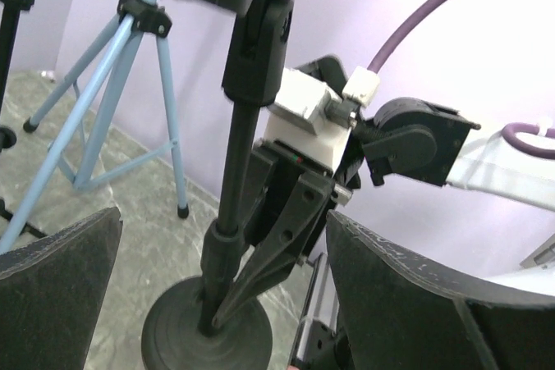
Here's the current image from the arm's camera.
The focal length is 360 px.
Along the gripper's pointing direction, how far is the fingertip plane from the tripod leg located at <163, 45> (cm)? approx. 29.2 cm
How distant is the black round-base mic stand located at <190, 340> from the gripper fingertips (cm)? approx. 17.3 cm
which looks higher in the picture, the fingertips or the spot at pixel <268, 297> the fingertips
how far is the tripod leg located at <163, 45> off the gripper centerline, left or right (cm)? 8.0 cm to the left
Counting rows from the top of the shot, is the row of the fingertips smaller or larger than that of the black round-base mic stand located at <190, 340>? smaller
